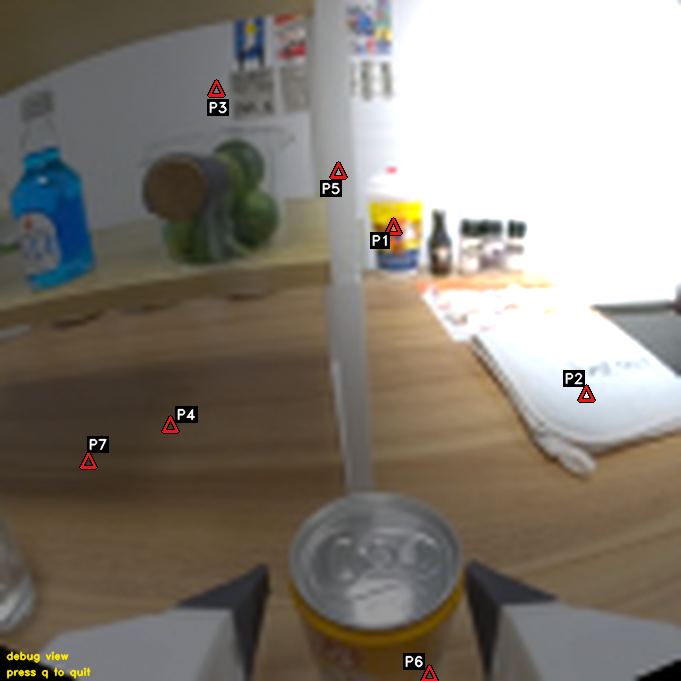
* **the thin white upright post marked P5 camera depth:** 15.2 centimetres
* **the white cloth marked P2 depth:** 31.3 centimetres
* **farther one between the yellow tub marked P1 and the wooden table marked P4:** the yellow tub
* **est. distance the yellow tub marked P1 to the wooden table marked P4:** 40.2 centimetres
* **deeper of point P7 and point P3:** point P3
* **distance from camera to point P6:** 12.7 centimetres
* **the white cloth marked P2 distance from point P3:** 191.1 centimetres
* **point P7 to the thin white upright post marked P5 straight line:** 29.7 centimetres
